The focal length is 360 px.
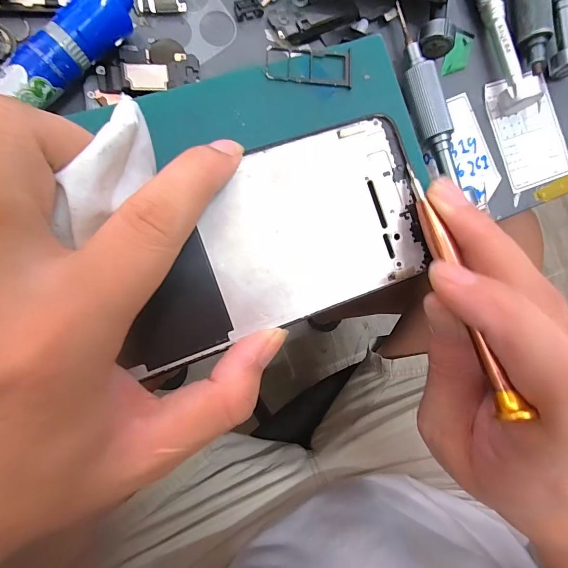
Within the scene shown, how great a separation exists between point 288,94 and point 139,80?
0.07 m

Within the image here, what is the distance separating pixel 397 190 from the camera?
0.16m

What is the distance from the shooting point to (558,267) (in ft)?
3.34

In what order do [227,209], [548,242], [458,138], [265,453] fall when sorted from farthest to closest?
[548,242]
[265,453]
[458,138]
[227,209]

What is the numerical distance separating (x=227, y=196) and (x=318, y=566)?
0.31 metres

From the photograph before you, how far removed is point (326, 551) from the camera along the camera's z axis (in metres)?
0.30

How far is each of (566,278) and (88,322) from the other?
1246 millimetres

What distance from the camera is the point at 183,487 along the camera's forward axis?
39.4cm

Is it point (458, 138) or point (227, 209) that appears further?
point (458, 138)

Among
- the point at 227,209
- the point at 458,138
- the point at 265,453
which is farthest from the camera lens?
the point at 265,453

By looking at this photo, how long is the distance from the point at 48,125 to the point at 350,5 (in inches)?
6.18

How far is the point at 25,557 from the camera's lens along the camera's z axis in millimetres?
220

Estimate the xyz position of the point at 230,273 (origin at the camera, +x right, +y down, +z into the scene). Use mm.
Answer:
(-22, -4, 146)

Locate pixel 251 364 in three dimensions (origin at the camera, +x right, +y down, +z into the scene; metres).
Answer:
(-0.012, 0.030, 0.134)

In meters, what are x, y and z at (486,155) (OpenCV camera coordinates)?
(0.108, -0.068, 0.190)

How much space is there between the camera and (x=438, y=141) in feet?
0.57

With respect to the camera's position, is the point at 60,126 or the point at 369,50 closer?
the point at 60,126

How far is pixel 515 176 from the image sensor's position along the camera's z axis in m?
0.19

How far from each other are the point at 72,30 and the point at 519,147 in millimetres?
219

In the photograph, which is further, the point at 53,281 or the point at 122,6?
the point at 122,6

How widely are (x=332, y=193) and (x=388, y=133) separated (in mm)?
38

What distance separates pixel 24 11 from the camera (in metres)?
0.15

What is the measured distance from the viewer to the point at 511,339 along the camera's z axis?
0.11m
